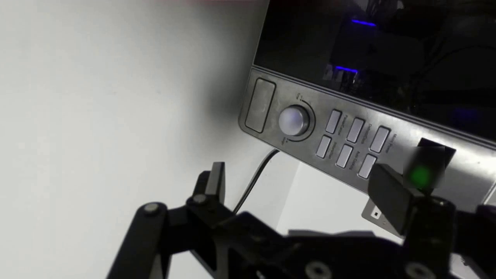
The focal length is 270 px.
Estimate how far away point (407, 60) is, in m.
0.214
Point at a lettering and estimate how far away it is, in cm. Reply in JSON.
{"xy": [391, 142], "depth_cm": 22.8}
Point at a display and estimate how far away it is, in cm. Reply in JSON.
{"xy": [432, 159], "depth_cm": 21.2}
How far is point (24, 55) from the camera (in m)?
0.156
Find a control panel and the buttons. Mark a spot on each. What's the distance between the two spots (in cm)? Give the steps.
Control panel: at (348, 110), depth ≈ 24.5 cm
Buttons: at (355, 130), depth ≈ 24.3 cm
Difference across the image ≈ 1.9 cm
Depth difference = 24.5 − 24.3 = 0.2 cm
Distance = √(difference across the image² + depth difference²) = √(1.9² + 0.2²) = 1.9 cm
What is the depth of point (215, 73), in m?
0.281
